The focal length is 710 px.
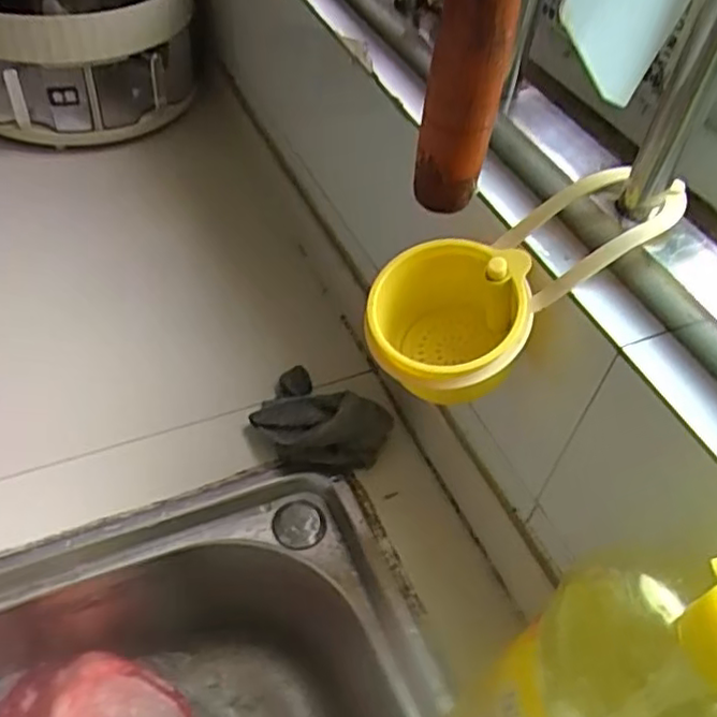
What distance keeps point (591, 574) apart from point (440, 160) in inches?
7.49

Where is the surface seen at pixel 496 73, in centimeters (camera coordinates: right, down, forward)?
(4.9, -10.2, 25.5)

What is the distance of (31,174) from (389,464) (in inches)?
21.55

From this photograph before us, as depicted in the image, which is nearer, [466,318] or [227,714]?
[466,318]

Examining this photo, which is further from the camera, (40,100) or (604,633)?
(40,100)

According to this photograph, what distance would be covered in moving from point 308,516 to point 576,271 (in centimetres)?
26.2

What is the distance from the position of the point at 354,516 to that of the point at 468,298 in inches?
7.51

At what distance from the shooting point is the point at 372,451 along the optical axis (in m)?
0.54

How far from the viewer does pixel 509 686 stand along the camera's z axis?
33.4 centimetres

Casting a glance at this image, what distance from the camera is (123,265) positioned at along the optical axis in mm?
899

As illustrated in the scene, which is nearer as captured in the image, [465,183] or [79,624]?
[465,183]

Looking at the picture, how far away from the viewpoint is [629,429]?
41.9 cm

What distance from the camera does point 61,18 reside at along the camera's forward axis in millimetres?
661

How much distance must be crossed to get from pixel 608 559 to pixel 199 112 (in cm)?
68.4

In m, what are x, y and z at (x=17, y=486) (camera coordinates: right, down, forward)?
(-0.487, 0.183, 1.019)

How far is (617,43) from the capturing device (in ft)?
0.95

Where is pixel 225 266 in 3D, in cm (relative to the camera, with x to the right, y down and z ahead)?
(-15.5, -10.8, 83.7)

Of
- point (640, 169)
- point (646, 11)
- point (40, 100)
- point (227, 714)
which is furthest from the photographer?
point (40, 100)

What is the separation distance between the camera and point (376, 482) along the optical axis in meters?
0.54

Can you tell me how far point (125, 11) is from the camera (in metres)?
0.70

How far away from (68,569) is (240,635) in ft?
0.62

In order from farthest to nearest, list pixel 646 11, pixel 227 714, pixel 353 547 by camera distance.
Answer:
pixel 227 714 → pixel 353 547 → pixel 646 11

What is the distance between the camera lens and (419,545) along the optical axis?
0.52 m
